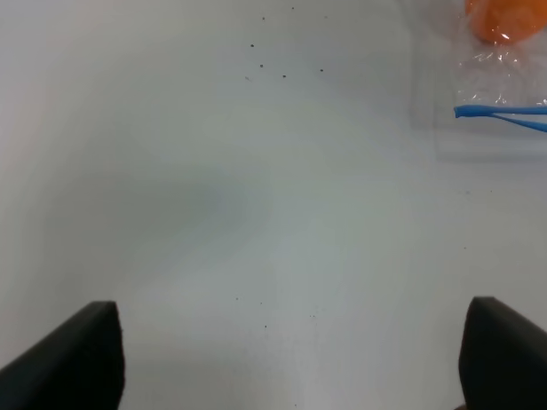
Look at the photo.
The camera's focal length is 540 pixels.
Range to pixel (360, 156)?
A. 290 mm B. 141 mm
A.
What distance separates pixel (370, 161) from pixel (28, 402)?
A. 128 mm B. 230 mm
B.
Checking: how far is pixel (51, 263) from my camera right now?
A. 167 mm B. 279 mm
B.
